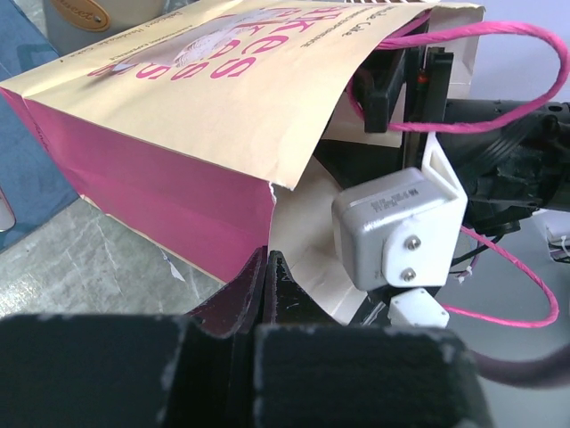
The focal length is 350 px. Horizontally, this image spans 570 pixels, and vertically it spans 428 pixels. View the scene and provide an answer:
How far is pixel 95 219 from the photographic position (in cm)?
32.6

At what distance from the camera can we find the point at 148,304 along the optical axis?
1.075ft

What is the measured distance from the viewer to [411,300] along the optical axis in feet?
0.49

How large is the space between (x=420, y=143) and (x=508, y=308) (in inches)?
21.75

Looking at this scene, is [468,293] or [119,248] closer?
[119,248]

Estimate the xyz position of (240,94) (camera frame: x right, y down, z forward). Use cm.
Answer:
(-1.8, -5.1, 14.6)

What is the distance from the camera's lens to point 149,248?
0.34m

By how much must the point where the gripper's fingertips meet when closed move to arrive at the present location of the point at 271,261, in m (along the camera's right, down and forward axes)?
(0.001, -0.001, -0.022)

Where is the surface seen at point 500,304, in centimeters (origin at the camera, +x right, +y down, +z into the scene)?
(36.0, 14.6, 57.2)

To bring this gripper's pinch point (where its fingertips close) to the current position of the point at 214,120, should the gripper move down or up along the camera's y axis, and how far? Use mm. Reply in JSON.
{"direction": "up", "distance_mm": 56}

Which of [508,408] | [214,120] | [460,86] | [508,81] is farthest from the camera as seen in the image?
[508,81]

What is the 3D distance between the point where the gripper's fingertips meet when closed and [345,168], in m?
0.13

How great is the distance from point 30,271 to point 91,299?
53mm

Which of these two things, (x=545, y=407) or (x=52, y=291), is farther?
(x=545, y=407)

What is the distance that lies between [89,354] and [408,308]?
137mm

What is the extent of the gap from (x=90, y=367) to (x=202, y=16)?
0.978 feet

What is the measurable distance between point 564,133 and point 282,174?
144mm

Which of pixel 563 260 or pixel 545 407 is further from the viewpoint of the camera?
pixel 563 260

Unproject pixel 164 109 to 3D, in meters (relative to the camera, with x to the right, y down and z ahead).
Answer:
(-0.055, -0.049, 0.160)

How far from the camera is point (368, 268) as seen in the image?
13.4 centimetres

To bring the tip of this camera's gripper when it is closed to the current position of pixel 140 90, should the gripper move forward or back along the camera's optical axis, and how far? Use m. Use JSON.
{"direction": "forward", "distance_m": 0.035}

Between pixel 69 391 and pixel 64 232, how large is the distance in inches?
13.12

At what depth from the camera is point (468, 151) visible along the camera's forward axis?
0.17 meters

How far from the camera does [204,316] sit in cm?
7.8

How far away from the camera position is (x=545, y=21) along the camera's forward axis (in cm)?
54.9

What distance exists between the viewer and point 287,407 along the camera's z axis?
2.9cm

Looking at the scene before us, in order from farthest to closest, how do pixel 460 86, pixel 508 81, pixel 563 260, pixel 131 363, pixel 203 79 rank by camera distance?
pixel 563 260
pixel 508 81
pixel 460 86
pixel 203 79
pixel 131 363
